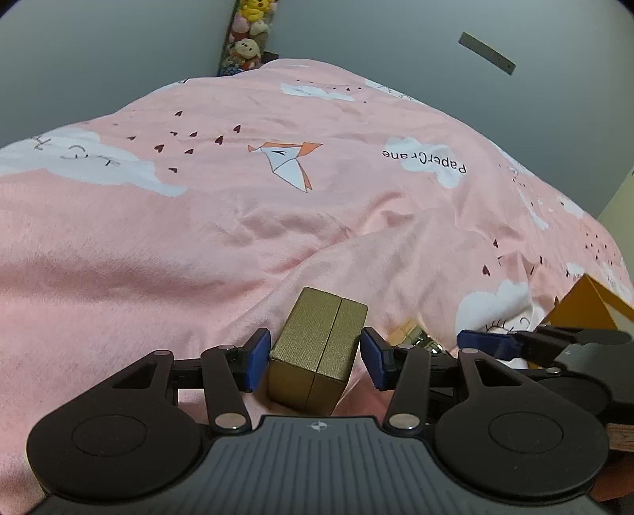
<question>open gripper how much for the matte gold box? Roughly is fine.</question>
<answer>Probably around 39 mm.</answer>
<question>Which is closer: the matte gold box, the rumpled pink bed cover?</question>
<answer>The matte gold box is closer to the camera.</answer>
